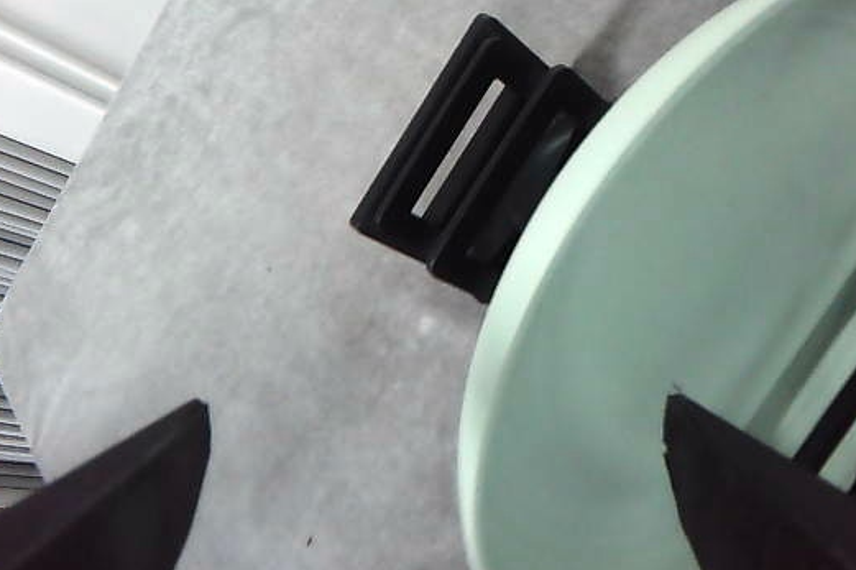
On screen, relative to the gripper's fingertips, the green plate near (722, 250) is higher.
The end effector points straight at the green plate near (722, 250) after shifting 7.2 cm to the right and 0.2 cm up.
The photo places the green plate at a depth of 18.9 cm.
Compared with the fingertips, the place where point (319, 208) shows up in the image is higher.
